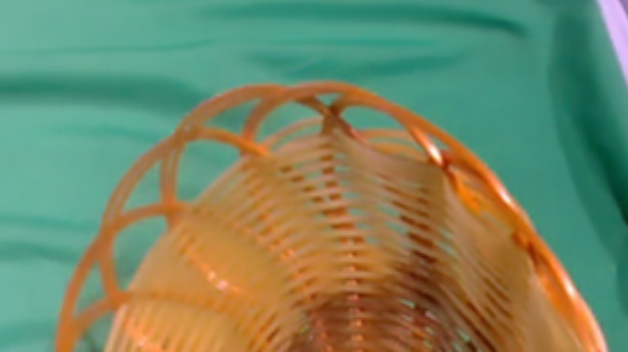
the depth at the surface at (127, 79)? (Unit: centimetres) About 47.4 centimetres
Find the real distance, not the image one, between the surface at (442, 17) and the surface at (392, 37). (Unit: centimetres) About 3.6 centimetres
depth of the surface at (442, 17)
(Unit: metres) About 0.563 metres
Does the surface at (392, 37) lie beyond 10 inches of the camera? Yes
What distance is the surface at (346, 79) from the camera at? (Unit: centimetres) About 52.6 centimetres
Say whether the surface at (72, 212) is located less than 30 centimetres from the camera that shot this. No
